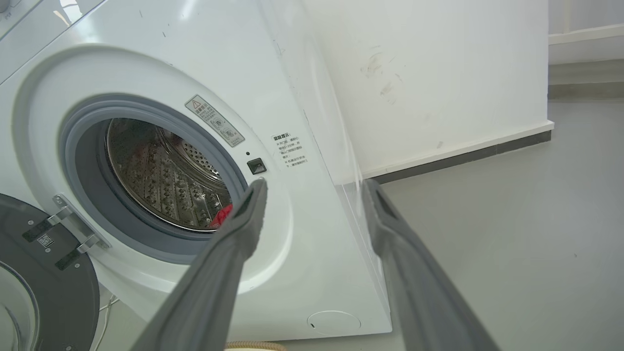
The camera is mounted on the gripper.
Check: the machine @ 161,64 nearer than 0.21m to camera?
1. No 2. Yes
1.
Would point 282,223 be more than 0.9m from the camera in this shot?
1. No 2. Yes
1.
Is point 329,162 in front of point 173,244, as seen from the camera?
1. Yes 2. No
1.
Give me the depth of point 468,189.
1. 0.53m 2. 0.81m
2.
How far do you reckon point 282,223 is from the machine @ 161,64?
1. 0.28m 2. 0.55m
1.
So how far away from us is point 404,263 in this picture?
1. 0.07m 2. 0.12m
1.
